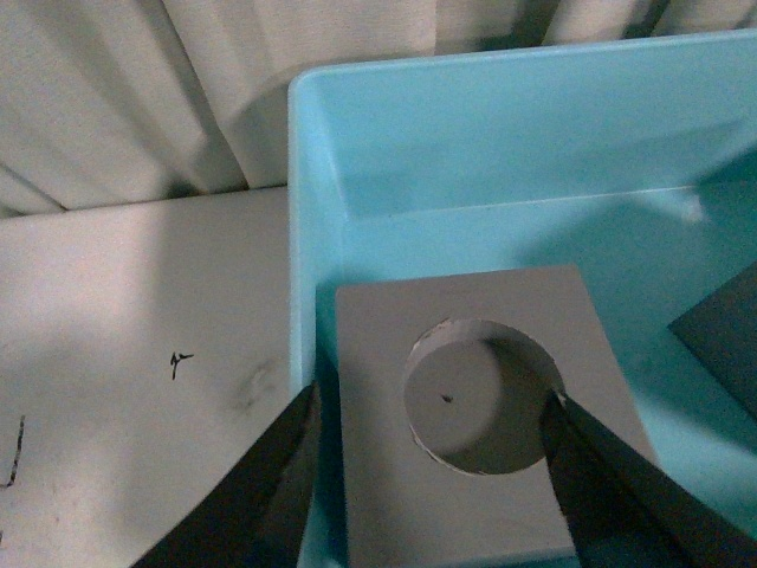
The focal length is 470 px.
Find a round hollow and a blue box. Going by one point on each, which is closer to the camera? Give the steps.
Round hollow: at (479, 383), depth: about 16.9 cm
Blue box: at (603, 159), depth: about 26.4 cm
Comparison: 16.9 < 26.4
Closer to the camera: round hollow
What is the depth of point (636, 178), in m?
0.281
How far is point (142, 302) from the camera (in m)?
0.270
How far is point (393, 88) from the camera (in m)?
0.212
